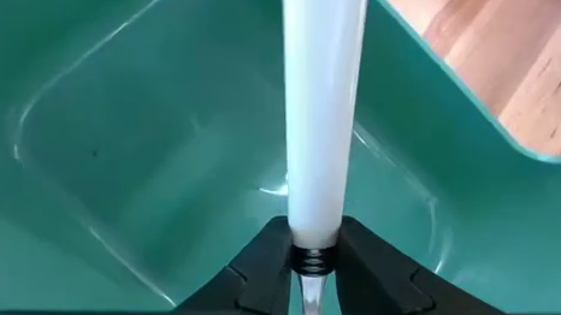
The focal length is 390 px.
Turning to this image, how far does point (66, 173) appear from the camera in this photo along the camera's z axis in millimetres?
141

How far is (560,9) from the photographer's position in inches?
9.21

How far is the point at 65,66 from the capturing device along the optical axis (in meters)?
0.148

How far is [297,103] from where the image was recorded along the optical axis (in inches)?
2.92

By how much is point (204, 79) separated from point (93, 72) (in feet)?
0.139

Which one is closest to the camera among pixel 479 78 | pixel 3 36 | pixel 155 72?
pixel 3 36

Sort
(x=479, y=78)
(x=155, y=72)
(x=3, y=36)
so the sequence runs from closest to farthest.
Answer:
(x=3, y=36) → (x=155, y=72) → (x=479, y=78)

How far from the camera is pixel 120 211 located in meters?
0.144

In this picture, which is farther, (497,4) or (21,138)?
(497,4)

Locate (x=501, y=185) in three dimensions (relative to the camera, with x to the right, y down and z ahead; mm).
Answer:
(88, 11, 154)

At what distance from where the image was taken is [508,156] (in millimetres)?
144

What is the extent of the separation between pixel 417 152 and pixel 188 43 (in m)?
0.110

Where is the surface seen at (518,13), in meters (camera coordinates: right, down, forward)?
(0.136, -0.082, 0.224)

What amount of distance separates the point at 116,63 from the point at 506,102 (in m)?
0.195

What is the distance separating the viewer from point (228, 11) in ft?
0.557

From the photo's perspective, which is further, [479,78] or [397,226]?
[479,78]

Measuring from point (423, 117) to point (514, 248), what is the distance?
0.062 meters

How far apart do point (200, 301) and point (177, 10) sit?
0.137 metres

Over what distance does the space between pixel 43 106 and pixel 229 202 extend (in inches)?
3.05

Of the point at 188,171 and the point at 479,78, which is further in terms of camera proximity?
the point at 479,78

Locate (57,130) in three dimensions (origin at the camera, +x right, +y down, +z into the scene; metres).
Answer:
(-0.082, -0.010, 0.143)

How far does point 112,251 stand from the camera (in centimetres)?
14.1

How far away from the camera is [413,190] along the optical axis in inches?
7.01
